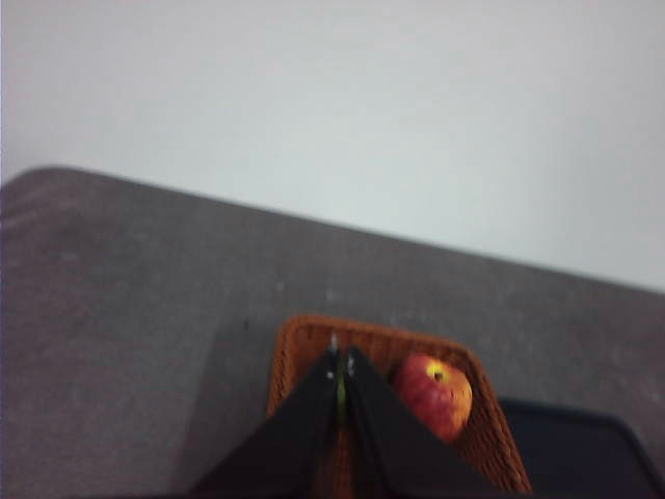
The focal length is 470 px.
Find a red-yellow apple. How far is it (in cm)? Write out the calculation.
Pixel: (433, 393)
Opposite edges: (403, 360), (467, 420)
Span in pixels = sqrt((467 - 403)^2 + (420 - 360)^2) = 88 px
True span: about 7.0 cm
Depth = focal length * true span / span in pixels = 470 * 7.0 / 88 = 37.4 cm
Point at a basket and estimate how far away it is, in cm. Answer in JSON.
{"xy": [296, 348], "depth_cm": 42.6}
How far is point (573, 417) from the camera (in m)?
0.51
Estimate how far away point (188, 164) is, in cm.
70.8
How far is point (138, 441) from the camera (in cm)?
36.8
